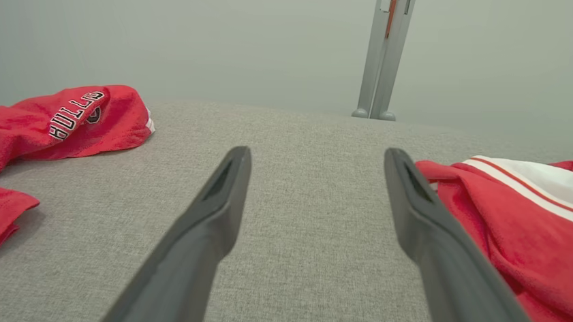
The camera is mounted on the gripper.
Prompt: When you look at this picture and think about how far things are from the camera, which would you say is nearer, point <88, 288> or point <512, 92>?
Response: point <88, 288>

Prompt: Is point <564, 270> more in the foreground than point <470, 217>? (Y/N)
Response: Y.

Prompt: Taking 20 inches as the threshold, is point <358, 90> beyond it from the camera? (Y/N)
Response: Y.

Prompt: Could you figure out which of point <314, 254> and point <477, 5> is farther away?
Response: point <477, 5>

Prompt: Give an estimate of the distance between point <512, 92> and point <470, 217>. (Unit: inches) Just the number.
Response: 27.0

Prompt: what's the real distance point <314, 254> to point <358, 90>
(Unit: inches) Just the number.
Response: 23.3

